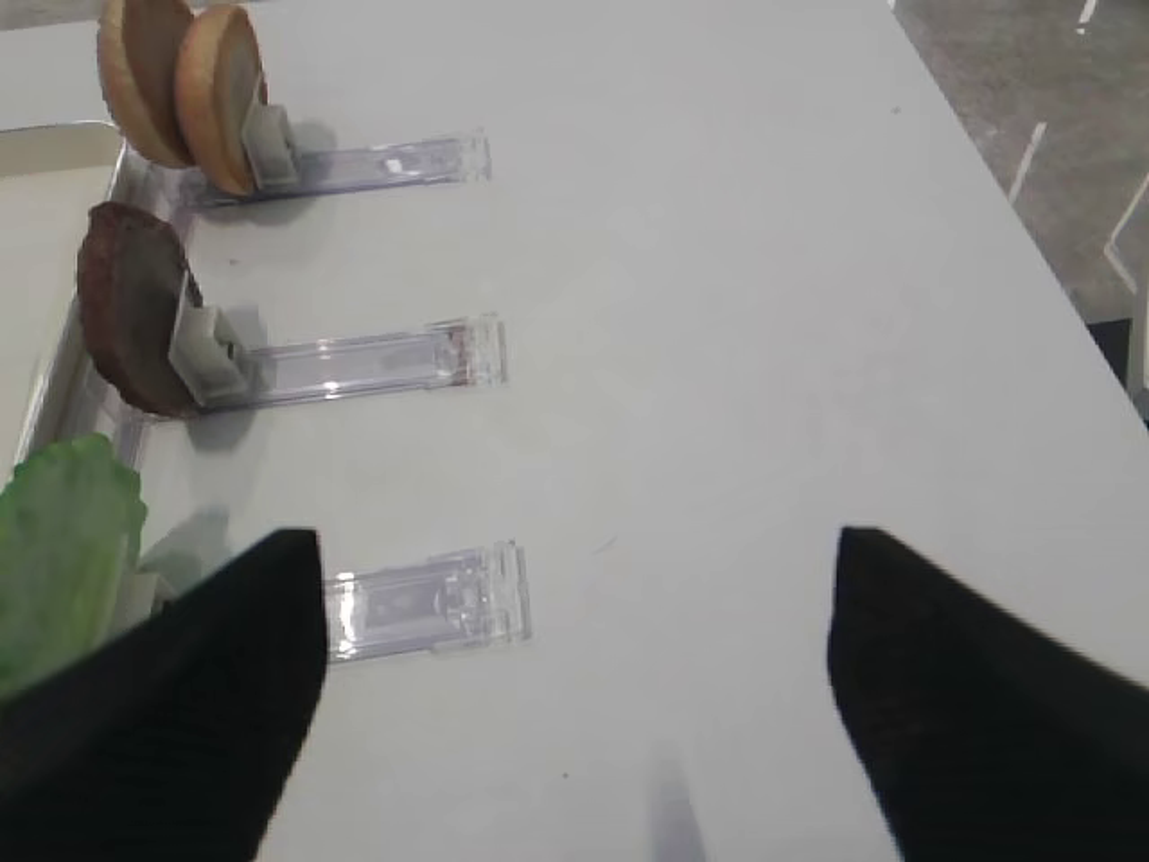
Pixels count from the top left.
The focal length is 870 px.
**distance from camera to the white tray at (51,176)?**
20.3 inches

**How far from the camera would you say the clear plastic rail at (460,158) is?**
20.1 inches

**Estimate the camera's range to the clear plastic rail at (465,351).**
16.7 inches

